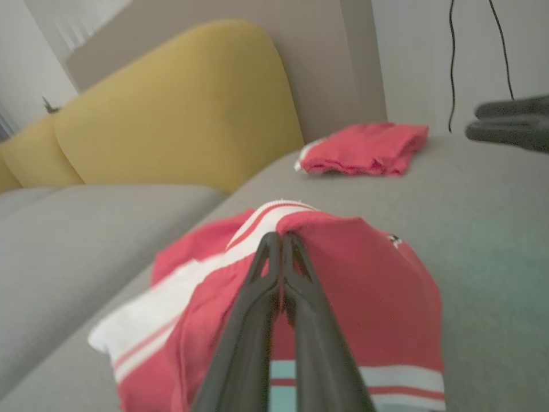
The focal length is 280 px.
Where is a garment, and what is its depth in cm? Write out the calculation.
Location: (369, 149)
Endpoints: (304, 147), (418, 150)
Apparent size = sqrt((418 - 304)^2 + (150 - 147)^2) = 114 px
Physical size: about 17.9 cm
Distance = focal length * physical size / apparent size = 280 * 17.9 / 114 = 44.0 cm
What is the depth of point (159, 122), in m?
0.785
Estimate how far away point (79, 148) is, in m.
1.192
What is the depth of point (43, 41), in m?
1.394
